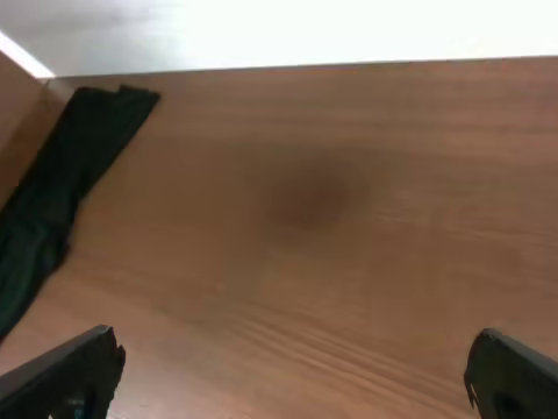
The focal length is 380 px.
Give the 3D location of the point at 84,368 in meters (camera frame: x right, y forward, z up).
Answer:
(-0.041, 0.082, -0.034)

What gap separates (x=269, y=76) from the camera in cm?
62.8

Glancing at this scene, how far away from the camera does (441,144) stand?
1.455 ft

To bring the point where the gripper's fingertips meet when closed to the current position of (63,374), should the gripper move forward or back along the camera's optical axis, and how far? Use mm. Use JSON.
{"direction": "back", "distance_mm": 20}

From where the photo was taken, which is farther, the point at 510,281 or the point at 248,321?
the point at 248,321

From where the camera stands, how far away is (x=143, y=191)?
2.058ft

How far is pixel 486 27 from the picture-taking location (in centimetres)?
43.5

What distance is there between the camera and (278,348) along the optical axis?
41.6 centimetres

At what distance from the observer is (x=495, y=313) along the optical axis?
0.343 meters

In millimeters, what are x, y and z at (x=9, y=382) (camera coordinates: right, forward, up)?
(-46, 66, -29)

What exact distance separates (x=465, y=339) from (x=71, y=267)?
577mm

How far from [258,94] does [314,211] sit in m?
0.250

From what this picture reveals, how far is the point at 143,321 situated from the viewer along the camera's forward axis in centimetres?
50.8

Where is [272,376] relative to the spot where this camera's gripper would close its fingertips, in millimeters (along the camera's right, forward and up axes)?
(-10, 310, -144)

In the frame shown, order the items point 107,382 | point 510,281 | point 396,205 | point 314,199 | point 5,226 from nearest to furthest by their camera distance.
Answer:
point 107,382 → point 510,281 → point 396,205 → point 314,199 → point 5,226

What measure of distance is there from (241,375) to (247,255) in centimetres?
14.2

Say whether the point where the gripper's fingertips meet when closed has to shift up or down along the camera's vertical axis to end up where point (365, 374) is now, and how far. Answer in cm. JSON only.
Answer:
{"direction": "down", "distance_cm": 12.7}

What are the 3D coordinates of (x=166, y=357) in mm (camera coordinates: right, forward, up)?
(-137, 468, -182)

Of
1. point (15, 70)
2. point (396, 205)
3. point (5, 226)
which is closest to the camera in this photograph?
point (396, 205)

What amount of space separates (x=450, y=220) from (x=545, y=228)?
8.8cm

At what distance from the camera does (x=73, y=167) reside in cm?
72.3

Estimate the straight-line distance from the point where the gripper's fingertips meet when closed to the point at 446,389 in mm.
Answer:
308

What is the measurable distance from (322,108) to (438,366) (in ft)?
1.199

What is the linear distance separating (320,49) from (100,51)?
19.24 inches

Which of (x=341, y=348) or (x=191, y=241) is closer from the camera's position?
(x=341, y=348)

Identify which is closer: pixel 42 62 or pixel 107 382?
pixel 107 382

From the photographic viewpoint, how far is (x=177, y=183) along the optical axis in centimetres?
60.3
